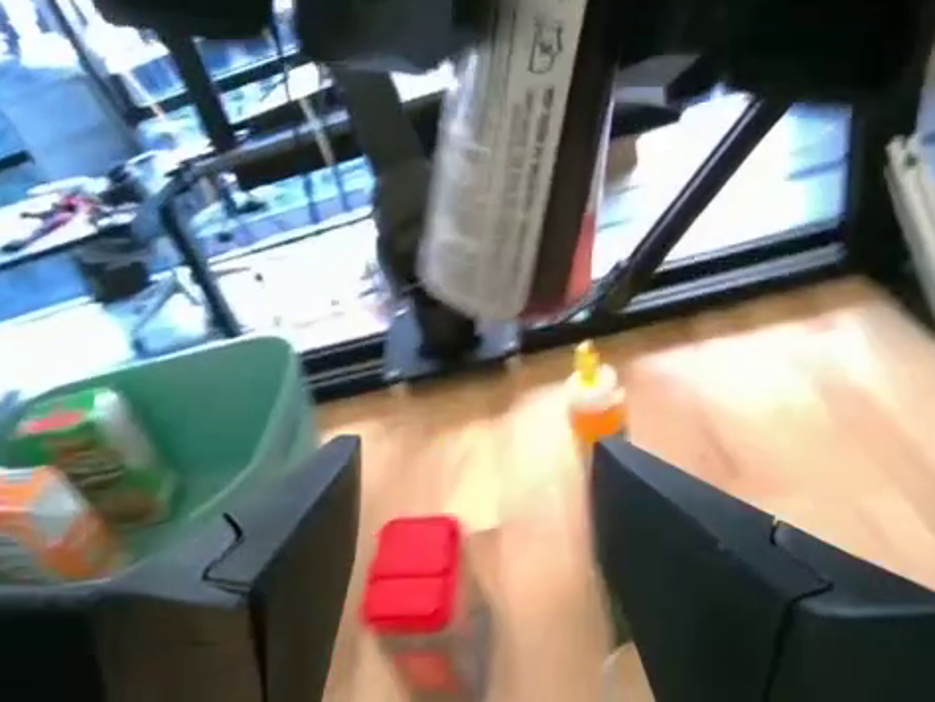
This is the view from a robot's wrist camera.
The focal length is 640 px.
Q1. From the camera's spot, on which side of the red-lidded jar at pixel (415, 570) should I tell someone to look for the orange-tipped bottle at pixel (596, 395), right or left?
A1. right

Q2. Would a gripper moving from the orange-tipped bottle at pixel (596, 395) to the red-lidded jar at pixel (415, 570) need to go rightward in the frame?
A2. no

